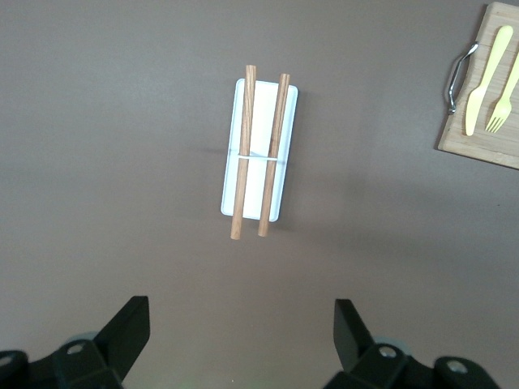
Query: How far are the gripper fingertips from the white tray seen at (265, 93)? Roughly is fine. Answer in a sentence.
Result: Measured from the fingertips, the white tray is 17 in away.
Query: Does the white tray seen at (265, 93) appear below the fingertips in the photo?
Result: No.
